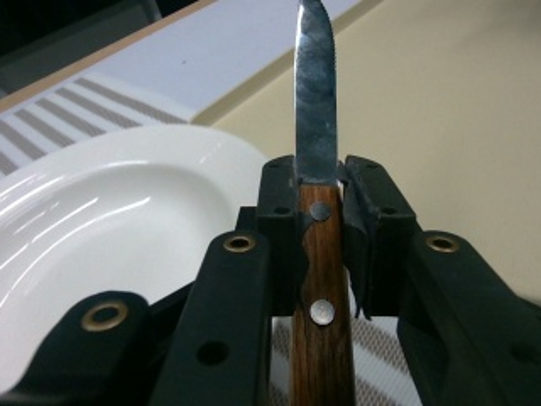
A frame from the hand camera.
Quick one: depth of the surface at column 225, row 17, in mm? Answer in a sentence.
Its depth is about 481 millimeters.
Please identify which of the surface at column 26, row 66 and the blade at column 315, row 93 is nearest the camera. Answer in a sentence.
That's the blade at column 315, row 93.
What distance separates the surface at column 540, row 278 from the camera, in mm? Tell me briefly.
Depth: 155 millimeters.
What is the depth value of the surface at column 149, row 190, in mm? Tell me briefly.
234 millimeters or so.
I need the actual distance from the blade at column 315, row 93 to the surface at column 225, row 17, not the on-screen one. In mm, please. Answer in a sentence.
They're about 431 millimeters apart.
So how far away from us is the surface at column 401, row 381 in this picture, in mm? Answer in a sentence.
I'd say 141 millimeters.
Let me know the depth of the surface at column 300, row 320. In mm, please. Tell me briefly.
85 millimeters.
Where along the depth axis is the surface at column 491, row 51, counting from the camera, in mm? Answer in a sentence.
I'd estimate 295 millimeters.
